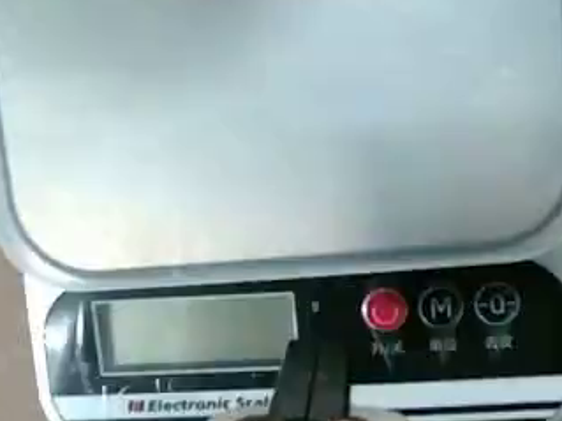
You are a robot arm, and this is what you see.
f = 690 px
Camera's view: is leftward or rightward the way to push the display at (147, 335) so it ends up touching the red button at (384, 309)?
Rightward

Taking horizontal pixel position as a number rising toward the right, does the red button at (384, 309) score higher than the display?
Yes

